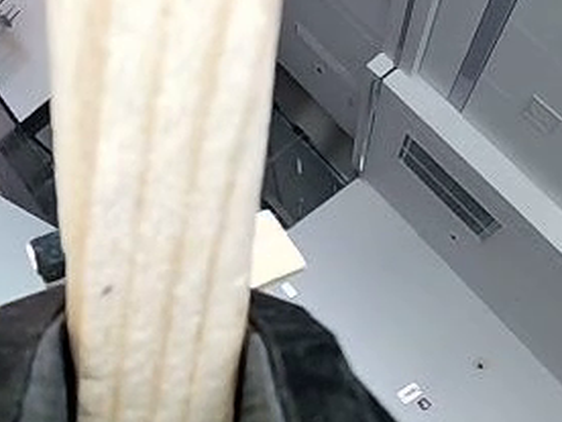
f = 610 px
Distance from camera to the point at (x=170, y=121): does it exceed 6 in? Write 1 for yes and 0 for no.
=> 0
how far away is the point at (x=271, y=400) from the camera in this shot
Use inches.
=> 2.6 in
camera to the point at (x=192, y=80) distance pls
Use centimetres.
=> 7.1 cm
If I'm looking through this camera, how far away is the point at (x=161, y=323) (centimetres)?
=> 7.4 cm
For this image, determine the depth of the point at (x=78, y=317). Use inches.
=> 2.9 in
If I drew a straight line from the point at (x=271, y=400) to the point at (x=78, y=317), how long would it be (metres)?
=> 0.026 m
